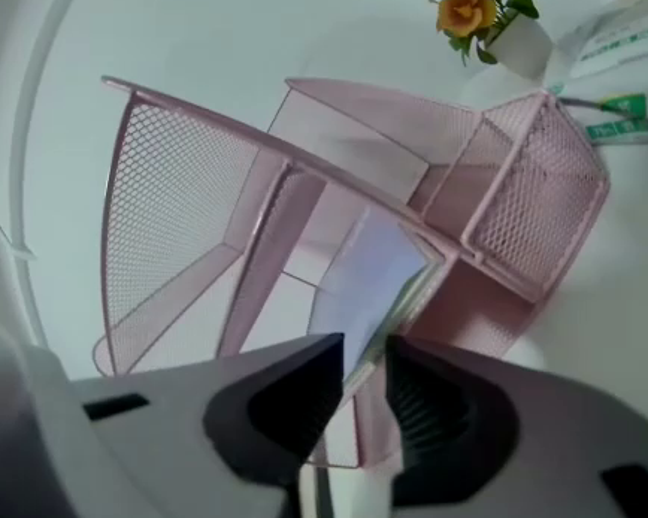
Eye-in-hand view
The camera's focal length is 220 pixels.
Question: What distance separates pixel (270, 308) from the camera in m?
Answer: Approximately 0.543 metres

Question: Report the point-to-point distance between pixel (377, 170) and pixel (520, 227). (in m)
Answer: Approximately 0.313 metres

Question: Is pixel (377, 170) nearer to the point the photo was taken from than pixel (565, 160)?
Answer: No

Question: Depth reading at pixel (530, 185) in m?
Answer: Approximately 0.072 metres

